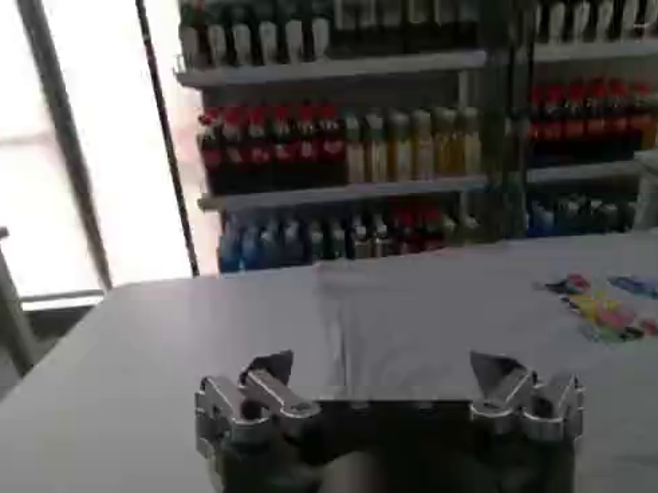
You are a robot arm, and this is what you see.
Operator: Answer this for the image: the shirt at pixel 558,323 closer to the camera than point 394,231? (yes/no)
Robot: Yes
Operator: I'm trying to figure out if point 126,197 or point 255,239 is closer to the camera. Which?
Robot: point 255,239
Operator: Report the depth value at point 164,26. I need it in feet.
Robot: 5.8
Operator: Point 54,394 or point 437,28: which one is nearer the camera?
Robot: point 54,394
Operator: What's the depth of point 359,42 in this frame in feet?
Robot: 4.2
